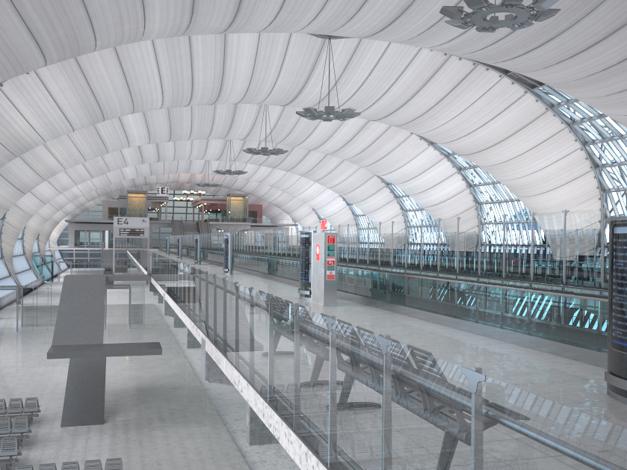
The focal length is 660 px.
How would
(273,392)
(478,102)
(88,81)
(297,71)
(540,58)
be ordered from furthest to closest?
(478,102) → (297,71) → (88,81) → (540,58) → (273,392)

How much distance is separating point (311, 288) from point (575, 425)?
15.7 meters

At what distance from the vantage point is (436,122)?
50.3m

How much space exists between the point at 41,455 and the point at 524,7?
20676mm

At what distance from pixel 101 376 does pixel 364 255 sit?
40.4 feet

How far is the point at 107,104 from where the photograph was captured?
43.1m

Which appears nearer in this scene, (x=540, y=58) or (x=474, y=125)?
(x=540, y=58)

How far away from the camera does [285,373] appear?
19.0 ft

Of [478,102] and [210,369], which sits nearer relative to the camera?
[210,369]

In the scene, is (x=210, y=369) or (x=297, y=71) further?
(x=297, y=71)

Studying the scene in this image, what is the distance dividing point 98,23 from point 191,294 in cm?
1716

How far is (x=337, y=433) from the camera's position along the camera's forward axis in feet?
14.5

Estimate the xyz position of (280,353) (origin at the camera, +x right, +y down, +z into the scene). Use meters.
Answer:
(-0.30, 1.08, 5.99)

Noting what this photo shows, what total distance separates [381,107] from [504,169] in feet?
39.5

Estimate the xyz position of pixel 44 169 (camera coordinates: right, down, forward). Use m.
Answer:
(-24.00, -5.80, 59.52)

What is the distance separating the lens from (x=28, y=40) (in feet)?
82.6

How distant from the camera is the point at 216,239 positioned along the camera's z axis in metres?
53.6

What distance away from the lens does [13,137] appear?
41.4 meters

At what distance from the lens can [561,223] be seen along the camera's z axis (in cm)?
1190

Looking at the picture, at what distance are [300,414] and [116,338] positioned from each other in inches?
1610

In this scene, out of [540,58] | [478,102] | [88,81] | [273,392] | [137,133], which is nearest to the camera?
[273,392]

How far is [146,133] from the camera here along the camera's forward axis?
61.4 metres

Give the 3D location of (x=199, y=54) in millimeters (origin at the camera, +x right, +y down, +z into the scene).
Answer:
(-6962, -11088, 40893)
